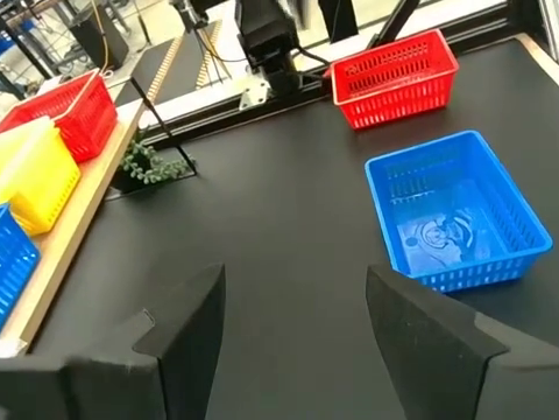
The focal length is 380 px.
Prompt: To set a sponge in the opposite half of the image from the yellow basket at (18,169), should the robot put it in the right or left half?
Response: Right.

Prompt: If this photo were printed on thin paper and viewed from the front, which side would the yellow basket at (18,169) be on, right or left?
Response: Left.

